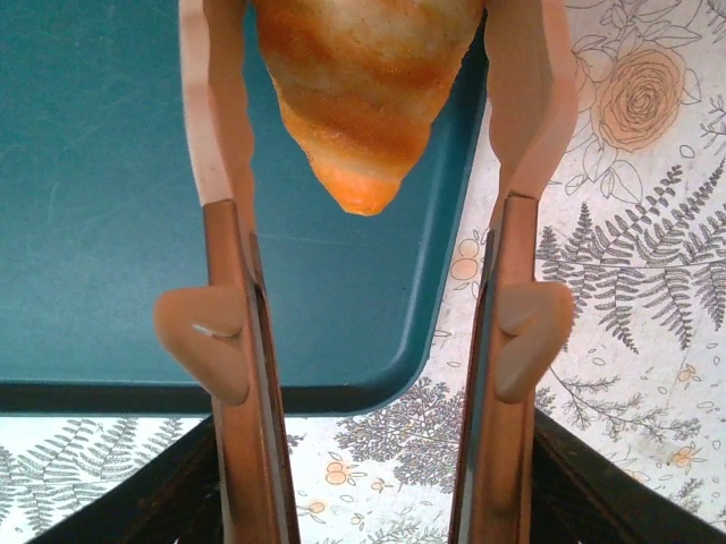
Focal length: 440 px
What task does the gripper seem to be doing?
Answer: picking up or placing a pastry
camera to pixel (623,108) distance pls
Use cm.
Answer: 18 cm.
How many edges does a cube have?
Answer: 12
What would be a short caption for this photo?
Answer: Gripper with a croissant over a teal tray
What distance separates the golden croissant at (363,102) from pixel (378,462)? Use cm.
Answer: 19 cm.
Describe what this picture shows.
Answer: A two-fingered gripper is at a golden-brown croissant over a dark teal tray, which rests on a white surface printed with flowers and ferns.
